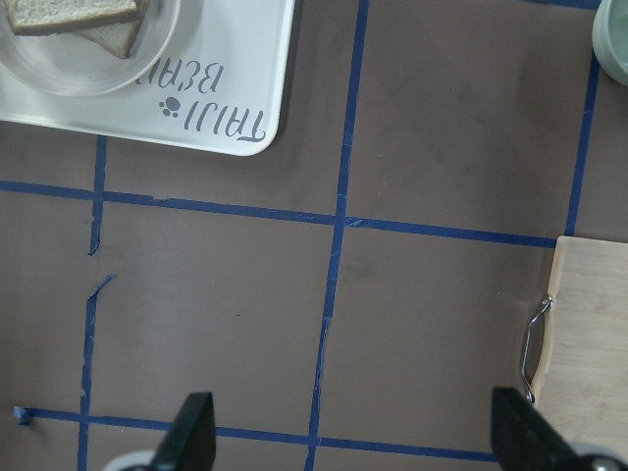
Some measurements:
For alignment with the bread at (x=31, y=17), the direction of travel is left.
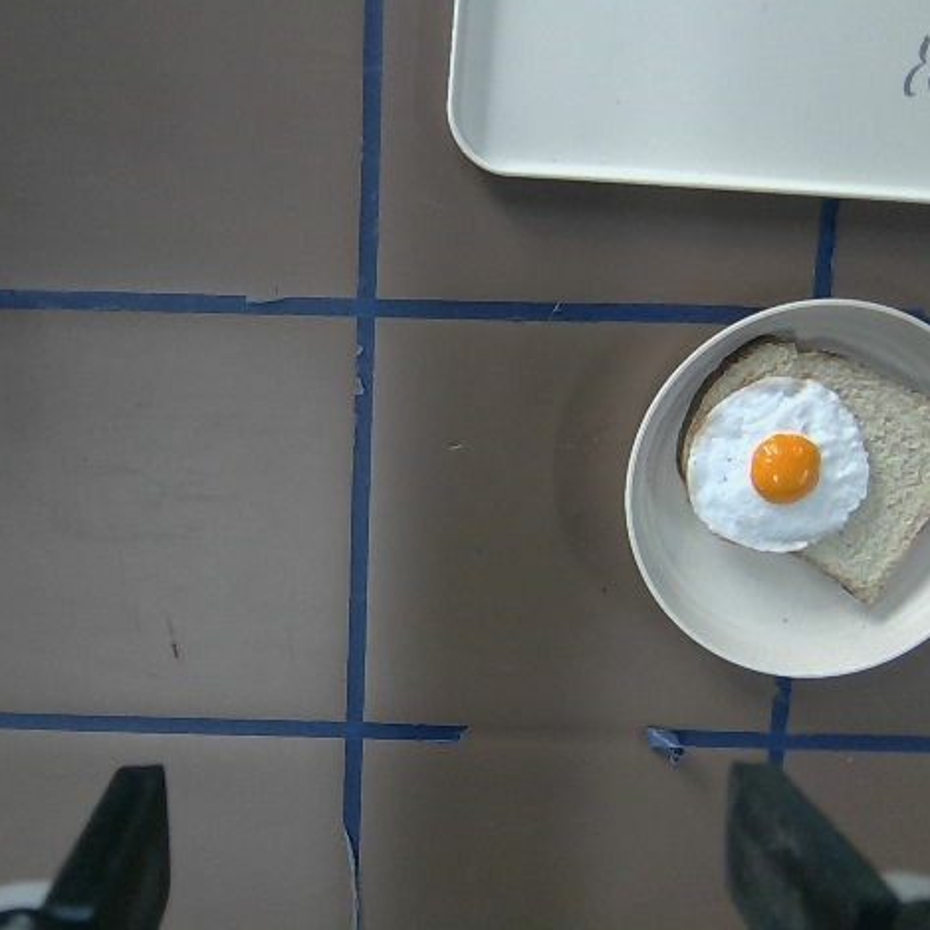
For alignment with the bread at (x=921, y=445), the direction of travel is right.
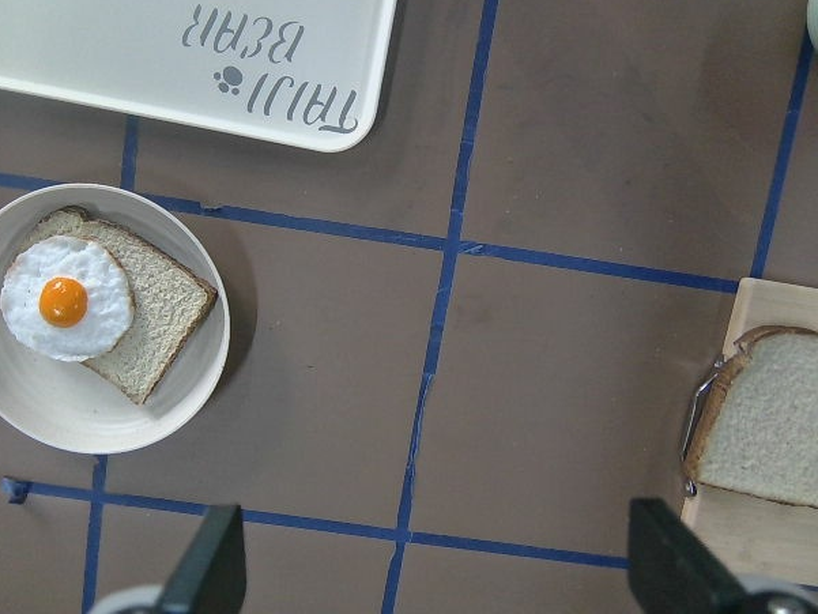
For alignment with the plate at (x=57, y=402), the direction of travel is left.
